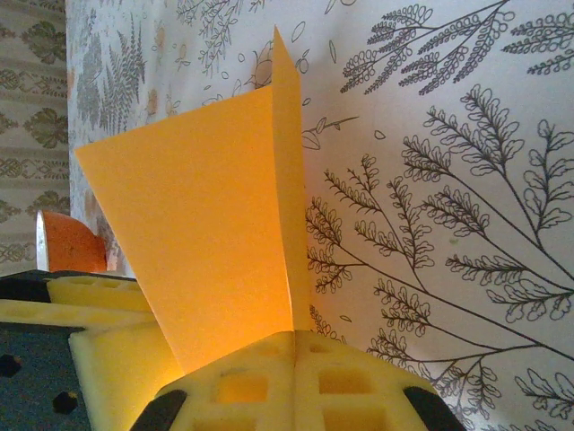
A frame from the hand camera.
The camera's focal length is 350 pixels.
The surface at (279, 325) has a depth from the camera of 0.12 metres.
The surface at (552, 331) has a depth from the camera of 0.07 metres.
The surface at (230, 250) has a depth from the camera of 0.12 metres.
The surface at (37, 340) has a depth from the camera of 0.09 metres.
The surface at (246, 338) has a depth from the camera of 0.12 metres.
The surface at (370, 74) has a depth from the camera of 0.11 metres.
